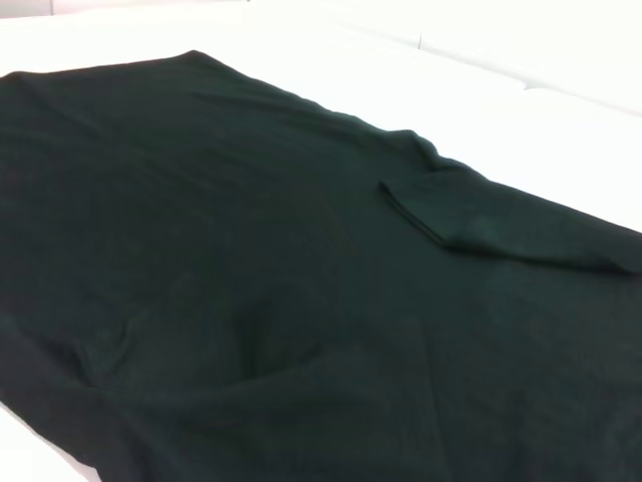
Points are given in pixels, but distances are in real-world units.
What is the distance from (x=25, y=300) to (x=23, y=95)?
34.8 cm

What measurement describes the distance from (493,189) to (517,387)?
0.844 ft

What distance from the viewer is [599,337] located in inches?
15.00

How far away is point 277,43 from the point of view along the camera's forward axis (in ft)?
3.055

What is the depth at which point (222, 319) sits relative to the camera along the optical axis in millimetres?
348

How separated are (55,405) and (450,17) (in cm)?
89.8

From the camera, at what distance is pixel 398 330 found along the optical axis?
1.186 feet

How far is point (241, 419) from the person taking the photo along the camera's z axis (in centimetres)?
28.6

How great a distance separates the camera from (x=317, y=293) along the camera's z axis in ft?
1.258

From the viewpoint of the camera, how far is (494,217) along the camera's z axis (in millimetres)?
502

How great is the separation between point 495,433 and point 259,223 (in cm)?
22.7

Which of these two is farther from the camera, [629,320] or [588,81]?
[588,81]

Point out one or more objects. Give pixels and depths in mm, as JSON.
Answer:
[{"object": "folded-in sleeve", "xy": [482, 216], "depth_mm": 502}, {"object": "black shirt", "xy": [252, 280], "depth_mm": 386}]

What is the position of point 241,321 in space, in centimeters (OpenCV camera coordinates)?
(-4.2, 4.4, 34.9)

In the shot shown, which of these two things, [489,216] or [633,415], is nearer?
[633,415]

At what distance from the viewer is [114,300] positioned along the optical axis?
1.156 ft

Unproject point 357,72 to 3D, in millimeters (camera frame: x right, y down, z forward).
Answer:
(61, -240, 856)

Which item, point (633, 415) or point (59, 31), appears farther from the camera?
point (59, 31)
